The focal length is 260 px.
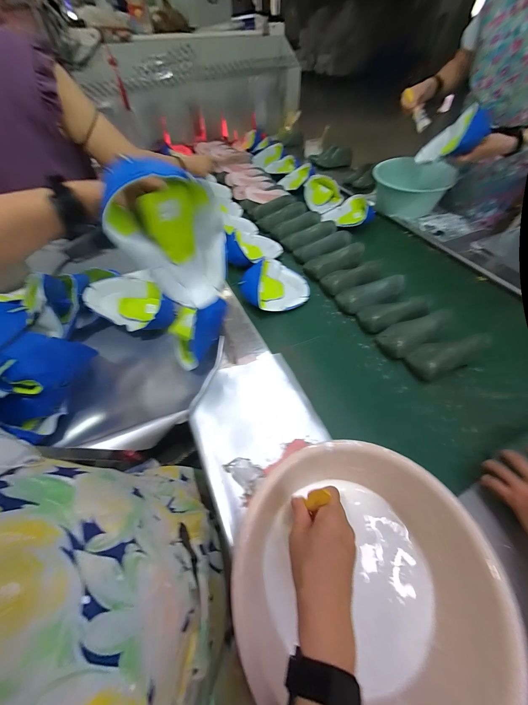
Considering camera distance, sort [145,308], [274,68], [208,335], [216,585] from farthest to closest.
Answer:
1. [274,68]
2. [145,308]
3. [208,335]
4. [216,585]

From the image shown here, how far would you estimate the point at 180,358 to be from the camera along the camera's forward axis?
23.23 inches

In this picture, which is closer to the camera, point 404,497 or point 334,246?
point 404,497

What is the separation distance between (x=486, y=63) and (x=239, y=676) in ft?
5.53

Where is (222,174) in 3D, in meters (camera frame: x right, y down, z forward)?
(-0.230, -0.975, 1.413)

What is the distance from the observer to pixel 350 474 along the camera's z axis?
432mm

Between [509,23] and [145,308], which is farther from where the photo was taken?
[509,23]

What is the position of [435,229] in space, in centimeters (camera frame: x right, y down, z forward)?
(69.4, -49.9, 104.3)

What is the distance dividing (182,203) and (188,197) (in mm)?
12

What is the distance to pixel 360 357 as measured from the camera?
27.27 inches

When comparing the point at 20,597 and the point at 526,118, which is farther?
the point at 526,118

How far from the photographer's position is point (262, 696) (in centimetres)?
24.7

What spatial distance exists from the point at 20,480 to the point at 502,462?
0.66 meters

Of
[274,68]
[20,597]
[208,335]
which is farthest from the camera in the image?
[274,68]

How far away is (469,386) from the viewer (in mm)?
631

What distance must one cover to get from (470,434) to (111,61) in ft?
6.70

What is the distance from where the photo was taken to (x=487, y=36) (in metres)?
0.85

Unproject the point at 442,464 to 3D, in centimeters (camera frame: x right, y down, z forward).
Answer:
(36.2, 22.7, 52.2)

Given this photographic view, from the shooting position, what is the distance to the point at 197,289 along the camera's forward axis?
0.44 meters

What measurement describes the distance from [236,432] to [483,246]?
1112 mm

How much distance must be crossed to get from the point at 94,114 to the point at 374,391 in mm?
1026

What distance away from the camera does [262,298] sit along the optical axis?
0.79 m

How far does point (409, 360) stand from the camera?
25.75 inches
